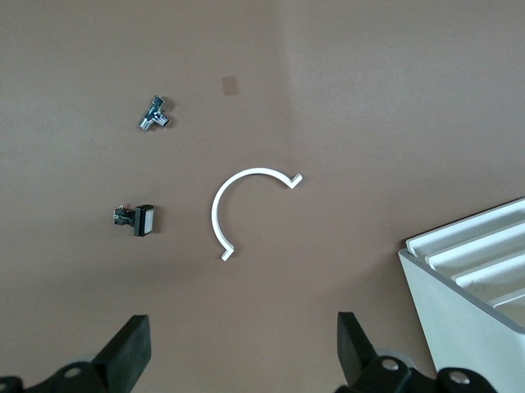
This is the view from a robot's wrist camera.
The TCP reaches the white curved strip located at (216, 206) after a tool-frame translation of 7 centimeters left, 2 centimeters up and 39 centimeters forward.
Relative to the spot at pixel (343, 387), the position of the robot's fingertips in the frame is higher.
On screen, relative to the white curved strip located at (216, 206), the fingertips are lower.
